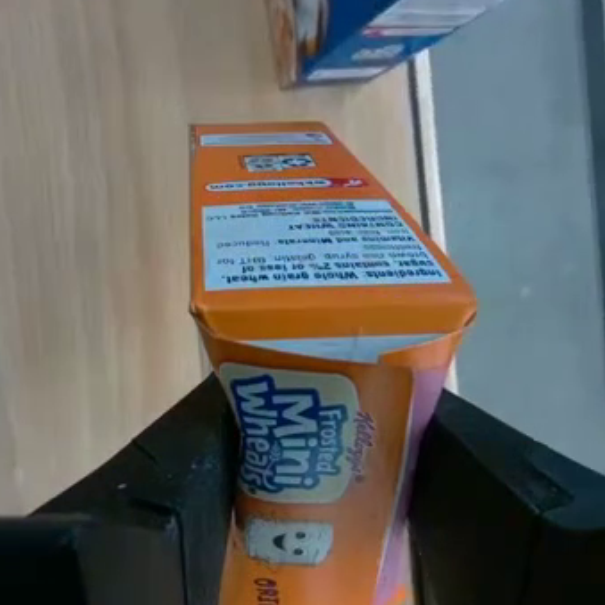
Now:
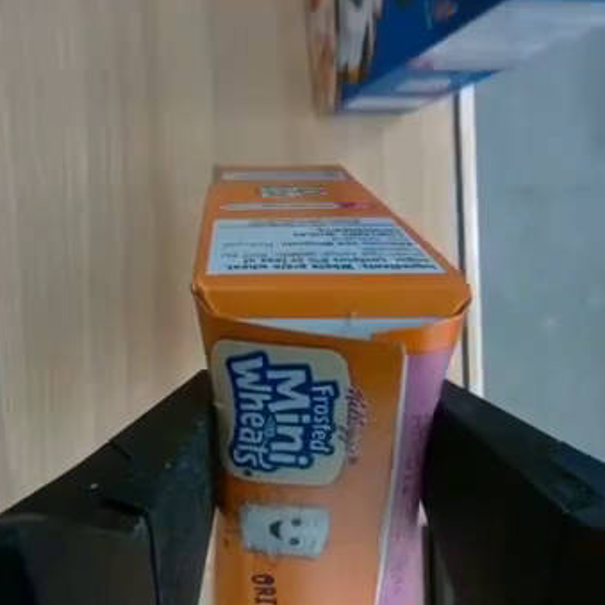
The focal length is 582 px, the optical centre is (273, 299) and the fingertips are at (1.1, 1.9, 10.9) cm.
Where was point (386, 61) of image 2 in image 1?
[339, 30]
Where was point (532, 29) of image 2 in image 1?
out of view
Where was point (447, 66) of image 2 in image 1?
[396, 32]
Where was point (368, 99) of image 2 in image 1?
[327, 70]
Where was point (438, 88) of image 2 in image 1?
[391, 55]
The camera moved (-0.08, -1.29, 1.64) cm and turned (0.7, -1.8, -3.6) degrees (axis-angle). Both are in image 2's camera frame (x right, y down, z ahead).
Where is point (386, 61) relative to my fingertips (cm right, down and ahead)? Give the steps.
Match in image 1: (339, 30)
Lens distortion: small
With the camera's turn undone = (339, 30) rotated by (-0.7, 1.8, 3.6) degrees = (374, 43)
Parallax in y = 43 - 61 = -18 px
Pixels from centre = 43 - 299 = -256 px
Depth = (focal length × move down - pixels from centre × move ahead) / parallax = (582 × (-1.29) - (-256) × 1.64) / (-18) = (-750.78 - (-419.84)) / (-18) = -330.94 / (-18) = 18.4 cm
Right of the camera = (x - centre x) × depth / focal length = (386 - 273) × 18.4 / 582 = 3.6 cm
Down from the camera = (y - centre y) × depth / focal length = (61 - 299) × 18.4 / 582 = -7.5 cm
From the fingertips = (right, down, depth) - fingertips = (3.6, -7.5, 18.4) - (1.1, 1.9, 10.9) = (2.5, -9.4, 7.5) cm
Would the fingertips close on that exact spot? no
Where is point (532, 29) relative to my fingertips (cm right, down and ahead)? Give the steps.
Match in image 1: out of view, so can't triangulate
Depth by eye ≈ 15.1 cm
Right of the camera = (x - centre x) × depth / focal length = (532 - 273) × 15.1 / 582 = 6.7 cm
Down from the camera = (y - centre y) × depth / focal length = (29 - 299) × 15.1 / 582 = -7.0 cm
From the fingertips = (right, down, depth) - fingertips = (6.7, -7.0, 15.1) - (1.1, 1.9, 10.9) = (5.6, -8.9, 4.2) cm
Would the fingertips close on that exact spot? no
